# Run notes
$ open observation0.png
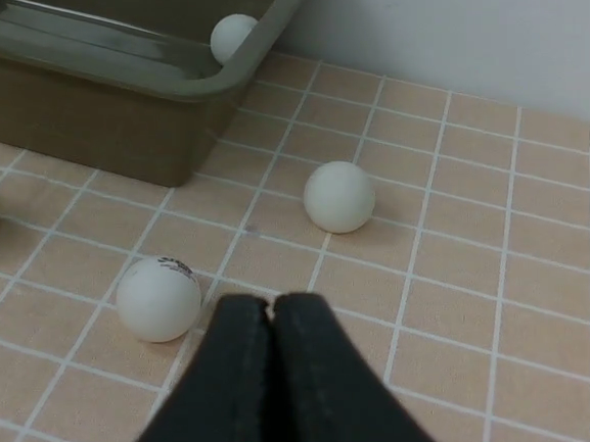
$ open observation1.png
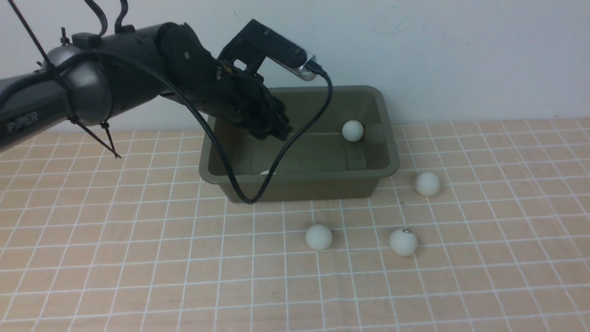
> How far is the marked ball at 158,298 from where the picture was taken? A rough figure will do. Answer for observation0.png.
~43 centimetres
